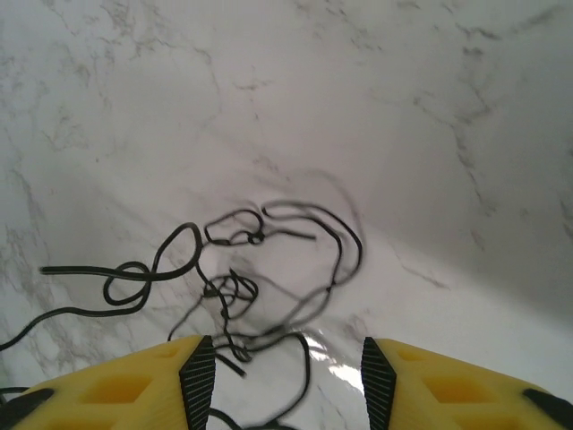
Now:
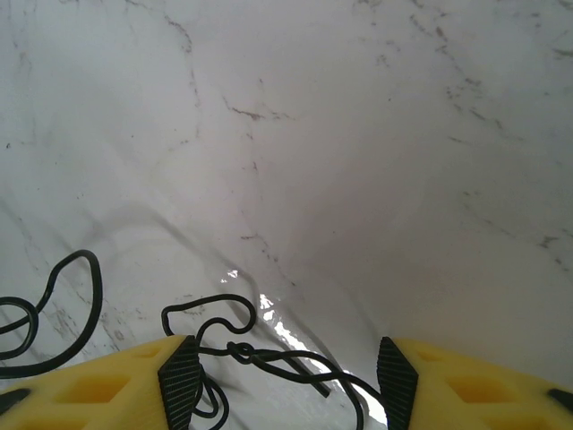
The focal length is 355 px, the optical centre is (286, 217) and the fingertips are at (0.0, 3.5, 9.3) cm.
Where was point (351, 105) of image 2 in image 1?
[304, 64]
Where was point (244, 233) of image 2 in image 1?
[255, 158]
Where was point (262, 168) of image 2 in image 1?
[262, 116]
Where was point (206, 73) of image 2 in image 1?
[221, 72]
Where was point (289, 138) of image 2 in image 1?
[274, 93]
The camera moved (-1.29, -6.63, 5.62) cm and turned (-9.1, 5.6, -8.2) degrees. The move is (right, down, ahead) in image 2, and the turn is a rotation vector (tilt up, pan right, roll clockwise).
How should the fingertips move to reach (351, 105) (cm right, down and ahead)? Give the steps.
Match in image 1: (304, 64)
Lens distortion: small
Corrected for the turn = (304, 64) rotated by (9.1, -5.6, 8.2) degrees = (297, -5)
Parallax in y = -5 - 105 = -110 px
Pixels from centre = -5 - 217 = -222 px
Depth = (focal length * move down - pixels from centre * move ahead) / parallax = (355 * (-6.63) - (-222) * 5.62) / (-110) = (-2353.65 - (-1247.64)) / (-110) = -1106.01 / (-110) = 10.1 cm
Right of the camera = (x - centre x) * depth / focal length = (351 - 286) * 10.1 / 355 = 1.8 cm
Down from the camera = (y - centre y) * depth / focal length = (105 - 217) * 10.1 / 355 = -3.2 cm
From the fingertips = (right, down, depth) - fingertips = (1.8, -3.2, 10.1) - (0.0, 3.5, 9.3) = (1.8, -6.7, 0.8) cm
Between the fingers? no
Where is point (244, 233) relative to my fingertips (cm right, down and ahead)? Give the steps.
Match in image 1: (255, 158)
Lens distortion: small
Corrected for the turn = (255, 158) rotated by (9.1, -5.6, 8.2) degrees = (231, 90)
Parallax in y = 90 - 233 = -143 px
Pixels from centre = 90 - 217 = -127 px
Depth = (focal length * move down - pixels from centre * move ahead) / parallax = (355 * (-6.63) - (-127) * 5.62) / (-143) = (-2353.65 - (-713.74)) / (-143) = -1639.91 / (-143) = 11.5 cm
Right of the camera = (x - centre x) * depth / focal length = (244 - 286) * 11.5 / 355 = -1.4 cm
Down from the camera = (y - centre y) * depth / focal length = (233 - 217) * 11.5 / 355 = 0.5 cm
From the fingertips = (right, down, depth) - fingertips = (-1.4, 0.5, 11.5) - (0.0, 3.5, 9.3) = (-1.4, -3.0, 2.2) cm
Between the fingers? no
